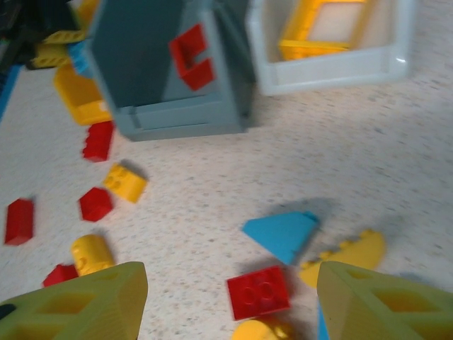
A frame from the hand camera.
(1) Turning the picture 90 degrees clockwise into portrait, which half would hold the small yellow lego at (92, 254), the top or bottom?
Solution: top
(2) Which way should the gripper move sideways to back away from the small yellow plastic brick at (126, 184), right or left, from the camera's view?
Solution: right
(3) Where should a robot be, right or left of the grey bin at (153, 105), to pull it away from the side edge of the picture it's nearest?
Solution: right
